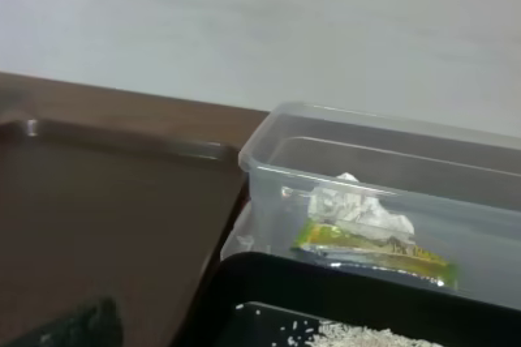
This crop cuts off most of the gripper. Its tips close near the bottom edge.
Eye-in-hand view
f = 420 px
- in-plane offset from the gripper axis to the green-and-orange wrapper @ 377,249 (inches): 2 to the right, then 5 down
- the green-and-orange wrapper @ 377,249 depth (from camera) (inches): 13
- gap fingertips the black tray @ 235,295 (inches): 9
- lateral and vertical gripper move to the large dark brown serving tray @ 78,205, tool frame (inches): 9 to the left, then 5 down
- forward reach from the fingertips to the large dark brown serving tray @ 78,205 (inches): 11
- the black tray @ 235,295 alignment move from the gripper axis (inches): 2 to the left, then 5 down
